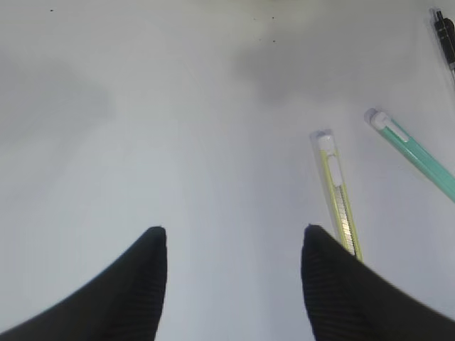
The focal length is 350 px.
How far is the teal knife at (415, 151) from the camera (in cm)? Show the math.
Physical size ≈ 1.7 cm
Edges: (408, 159), (421, 145)
Size in pixels = √((421 - 408)² + (159 - 145)²) = 19 px
Depth = focal length × physical size / size in pixels = 350 × 1.7 / 19 = 31.3 cm
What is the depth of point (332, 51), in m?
0.333
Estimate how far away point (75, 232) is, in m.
0.310
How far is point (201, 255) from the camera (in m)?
0.321
